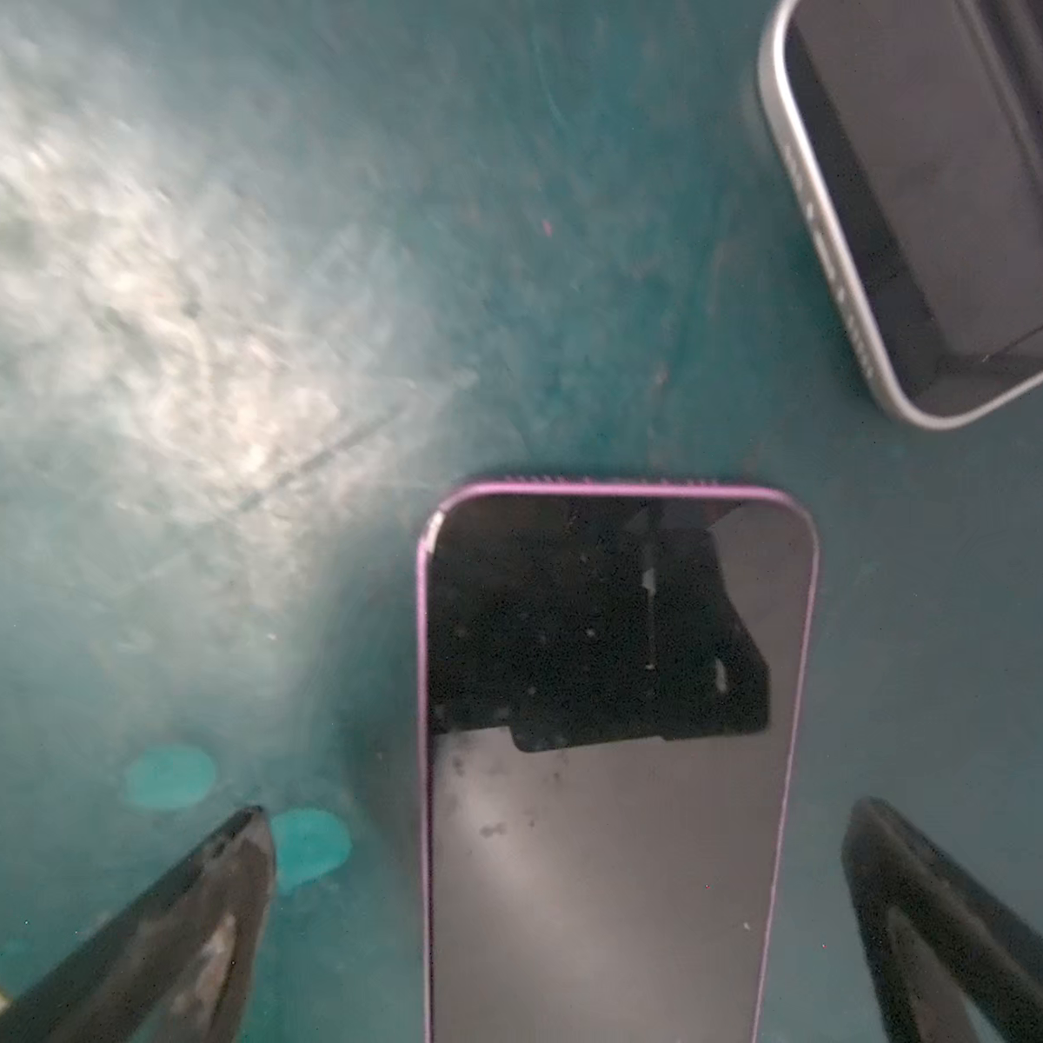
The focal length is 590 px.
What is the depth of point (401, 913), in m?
0.128
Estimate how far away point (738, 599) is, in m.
0.116
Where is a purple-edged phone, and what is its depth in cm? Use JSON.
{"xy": [613, 606], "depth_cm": 11.2}
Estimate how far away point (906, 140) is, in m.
0.099
